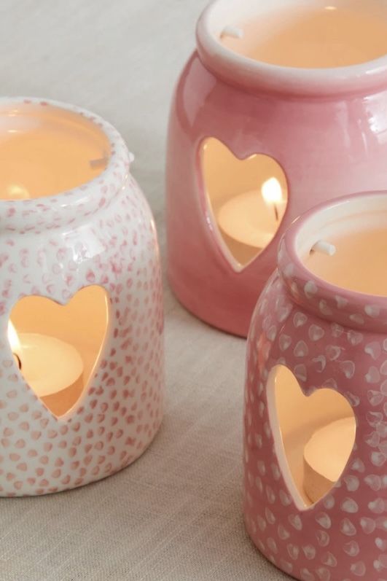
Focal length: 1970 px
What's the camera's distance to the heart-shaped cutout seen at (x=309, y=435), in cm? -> ~55.1 centimeters
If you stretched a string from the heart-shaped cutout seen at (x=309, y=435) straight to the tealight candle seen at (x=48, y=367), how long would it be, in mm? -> ~80 millimeters
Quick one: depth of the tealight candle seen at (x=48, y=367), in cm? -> ~57.4 centimeters
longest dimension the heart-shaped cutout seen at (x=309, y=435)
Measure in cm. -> ~3.7 centimeters
